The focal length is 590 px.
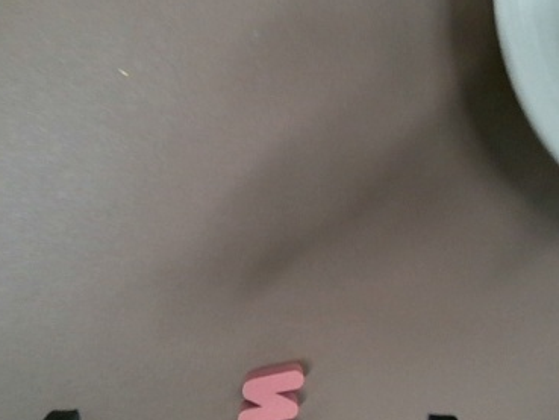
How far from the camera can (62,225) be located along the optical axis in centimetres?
22.7

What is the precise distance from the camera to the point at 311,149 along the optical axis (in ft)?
0.727

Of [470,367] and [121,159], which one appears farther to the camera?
[470,367]

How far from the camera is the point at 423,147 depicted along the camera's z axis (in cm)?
22.2

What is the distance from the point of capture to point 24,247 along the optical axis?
0.229m

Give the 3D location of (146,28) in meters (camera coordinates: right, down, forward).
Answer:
(-0.047, -0.065, 0.211)

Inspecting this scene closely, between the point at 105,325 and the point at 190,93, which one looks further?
the point at 105,325

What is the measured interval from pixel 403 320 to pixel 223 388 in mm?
80

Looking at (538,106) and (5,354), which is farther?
(5,354)

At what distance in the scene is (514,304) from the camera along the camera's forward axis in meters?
0.238

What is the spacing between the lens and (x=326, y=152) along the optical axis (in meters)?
0.222

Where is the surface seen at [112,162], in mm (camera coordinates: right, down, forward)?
(-62, -18, 222)

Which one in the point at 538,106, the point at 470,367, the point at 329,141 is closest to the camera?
the point at 538,106

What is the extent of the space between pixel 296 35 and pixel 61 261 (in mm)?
125

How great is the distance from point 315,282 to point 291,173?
45mm

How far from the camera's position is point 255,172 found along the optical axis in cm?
22.3

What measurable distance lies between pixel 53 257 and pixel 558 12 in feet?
0.682

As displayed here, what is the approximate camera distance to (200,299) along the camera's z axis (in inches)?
9.27

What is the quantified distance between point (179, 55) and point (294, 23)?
4.3 cm

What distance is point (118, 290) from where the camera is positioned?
0.767 ft

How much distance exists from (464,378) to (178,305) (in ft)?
0.407

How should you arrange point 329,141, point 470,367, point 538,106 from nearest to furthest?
point 538,106 → point 329,141 → point 470,367

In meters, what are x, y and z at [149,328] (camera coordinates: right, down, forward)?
(-0.052, 0.048, 0.238)
